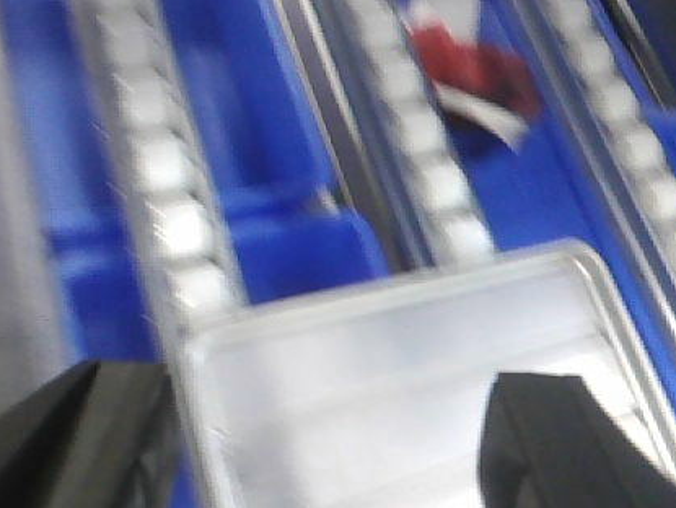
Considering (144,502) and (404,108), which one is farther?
(404,108)

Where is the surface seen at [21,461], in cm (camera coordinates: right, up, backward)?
(-3.7, -2.4, -9.4)

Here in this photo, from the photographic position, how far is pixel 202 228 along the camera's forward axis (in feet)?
1.276

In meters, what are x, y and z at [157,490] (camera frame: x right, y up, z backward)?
(-0.026, -0.035, -0.117)

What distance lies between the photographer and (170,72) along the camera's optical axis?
17.88 inches

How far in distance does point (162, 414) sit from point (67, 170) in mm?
846

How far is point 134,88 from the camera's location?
434 millimetres

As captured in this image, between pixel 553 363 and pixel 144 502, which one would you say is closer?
pixel 144 502

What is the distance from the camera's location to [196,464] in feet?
1.047

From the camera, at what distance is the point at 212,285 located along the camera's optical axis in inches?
14.76

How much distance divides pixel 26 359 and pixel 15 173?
0.276ft

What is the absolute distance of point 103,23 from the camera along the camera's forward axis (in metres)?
0.457

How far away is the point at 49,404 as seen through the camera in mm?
107

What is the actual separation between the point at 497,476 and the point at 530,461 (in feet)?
0.042

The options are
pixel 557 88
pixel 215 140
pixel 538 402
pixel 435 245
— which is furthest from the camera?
pixel 215 140

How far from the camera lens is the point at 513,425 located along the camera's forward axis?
0.109 meters

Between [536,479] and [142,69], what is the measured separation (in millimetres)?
392

